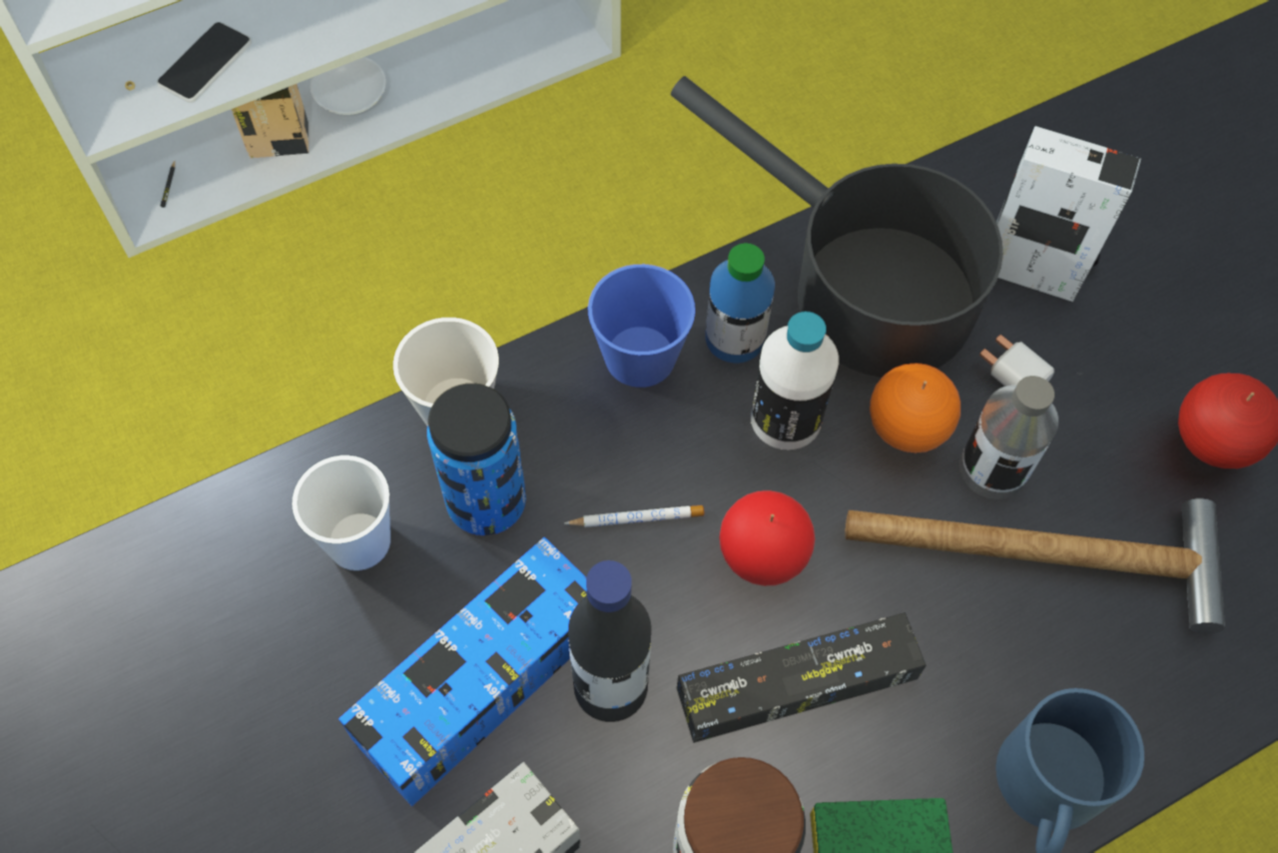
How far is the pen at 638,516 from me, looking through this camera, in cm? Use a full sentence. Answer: The pen at 638,516 has a depth from the camera of 117.4 cm.
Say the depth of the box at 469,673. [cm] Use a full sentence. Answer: From where the picture was taken, the box at 469,673 is about 104.8 cm away.
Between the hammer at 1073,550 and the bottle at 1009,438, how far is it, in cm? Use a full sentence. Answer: The Euclidean distance from the bottle at 1009,438 to the hammer at 1073,550 measures 11.9 cm.
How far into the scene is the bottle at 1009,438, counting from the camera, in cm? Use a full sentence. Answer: Measured from the camera, the bottle at 1009,438 is 110.9 cm away.
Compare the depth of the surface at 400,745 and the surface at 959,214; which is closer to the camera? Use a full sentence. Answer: Between the surface at 400,745 and the surface at 959,214, the one that comes first in depth is the surface at 400,745.
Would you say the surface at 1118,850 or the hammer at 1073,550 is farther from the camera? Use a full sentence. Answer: Out of the surface at 1118,850 and the hammer at 1073,550, the one further from the camera is the surface at 1118,850.
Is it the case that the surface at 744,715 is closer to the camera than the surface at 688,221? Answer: yes
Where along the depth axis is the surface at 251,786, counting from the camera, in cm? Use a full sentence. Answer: The z-distance from the camera to the surface at 251,786 is 107.5 cm.
